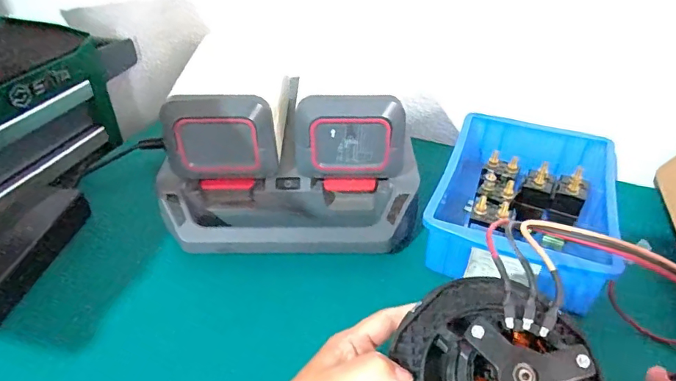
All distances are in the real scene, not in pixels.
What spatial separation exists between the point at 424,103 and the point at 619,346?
1.349 ft

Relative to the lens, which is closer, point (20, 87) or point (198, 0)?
point (20, 87)

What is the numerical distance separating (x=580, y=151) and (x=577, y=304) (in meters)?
0.224

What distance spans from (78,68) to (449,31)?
3.196ft

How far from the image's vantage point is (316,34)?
4.895 feet

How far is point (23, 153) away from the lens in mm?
612

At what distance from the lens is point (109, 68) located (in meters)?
0.726

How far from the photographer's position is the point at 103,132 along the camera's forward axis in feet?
2.417

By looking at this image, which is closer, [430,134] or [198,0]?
[430,134]

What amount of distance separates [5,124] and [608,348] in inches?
28.24

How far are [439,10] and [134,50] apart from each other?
0.899 m

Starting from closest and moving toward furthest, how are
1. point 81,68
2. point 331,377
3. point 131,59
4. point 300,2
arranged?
1. point 331,377
2. point 81,68
3. point 131,59
4. point 300,2

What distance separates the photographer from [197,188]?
1.661 feet

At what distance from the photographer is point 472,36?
128.9 cm

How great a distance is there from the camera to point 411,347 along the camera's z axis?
0.296 m

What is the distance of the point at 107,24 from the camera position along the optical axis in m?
0.873

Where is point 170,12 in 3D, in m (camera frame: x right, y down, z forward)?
(-0.295, -0.312, 0.806)

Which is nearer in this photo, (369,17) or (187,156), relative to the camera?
(187,156)

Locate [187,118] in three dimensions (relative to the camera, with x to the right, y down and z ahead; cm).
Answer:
(-14.5, -6.9, 44.0)

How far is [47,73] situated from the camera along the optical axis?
0.616 metres

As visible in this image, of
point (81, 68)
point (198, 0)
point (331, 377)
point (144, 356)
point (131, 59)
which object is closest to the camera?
point (331, 377)

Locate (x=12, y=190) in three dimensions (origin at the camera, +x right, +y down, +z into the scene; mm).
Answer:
(-434, 0, 611)

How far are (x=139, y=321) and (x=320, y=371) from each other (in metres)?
0.338
